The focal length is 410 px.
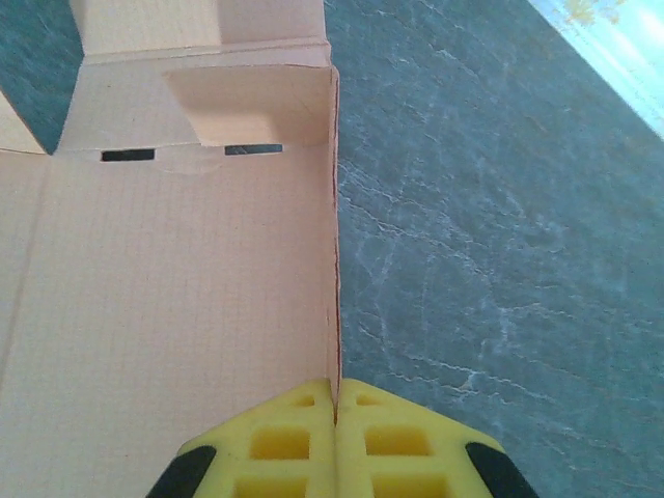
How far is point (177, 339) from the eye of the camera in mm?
124

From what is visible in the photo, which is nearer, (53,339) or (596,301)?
(53,339)

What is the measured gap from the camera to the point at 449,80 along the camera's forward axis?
275 mm

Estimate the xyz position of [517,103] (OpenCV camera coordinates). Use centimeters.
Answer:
(13.6, -10.7, 30.2)

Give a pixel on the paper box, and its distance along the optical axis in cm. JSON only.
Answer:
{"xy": [176, 280], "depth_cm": 13.0}

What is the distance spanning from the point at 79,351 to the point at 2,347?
24mm

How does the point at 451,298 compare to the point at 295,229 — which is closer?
the point at 295,229

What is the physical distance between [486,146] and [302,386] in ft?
0.759

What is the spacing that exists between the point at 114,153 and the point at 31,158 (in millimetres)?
28

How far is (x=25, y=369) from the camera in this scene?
0.398 ft

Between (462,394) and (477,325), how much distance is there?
0.125 ft

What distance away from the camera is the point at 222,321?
0.126m

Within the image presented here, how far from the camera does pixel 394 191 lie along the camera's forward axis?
220 millimetres

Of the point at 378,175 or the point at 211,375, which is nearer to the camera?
the point at 211,375

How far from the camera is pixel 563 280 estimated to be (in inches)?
10.13

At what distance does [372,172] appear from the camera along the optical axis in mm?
218

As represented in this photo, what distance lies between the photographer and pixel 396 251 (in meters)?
0.207

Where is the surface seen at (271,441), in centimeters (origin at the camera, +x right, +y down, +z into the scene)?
(-1.2, 3.5, 7.2)
